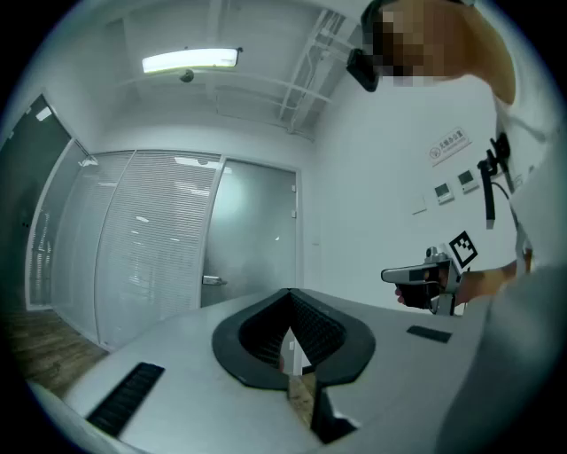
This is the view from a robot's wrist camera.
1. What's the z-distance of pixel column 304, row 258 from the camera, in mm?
Somewhere near 1263 mm.
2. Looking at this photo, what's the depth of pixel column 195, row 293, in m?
I'd estimate 0.935 m.
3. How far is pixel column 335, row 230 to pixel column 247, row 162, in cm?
approx 119.1 cm
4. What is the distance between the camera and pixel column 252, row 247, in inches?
Looks like 47.6 in.
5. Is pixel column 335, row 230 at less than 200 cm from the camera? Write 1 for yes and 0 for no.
1
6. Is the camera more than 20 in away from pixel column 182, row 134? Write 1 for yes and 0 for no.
1
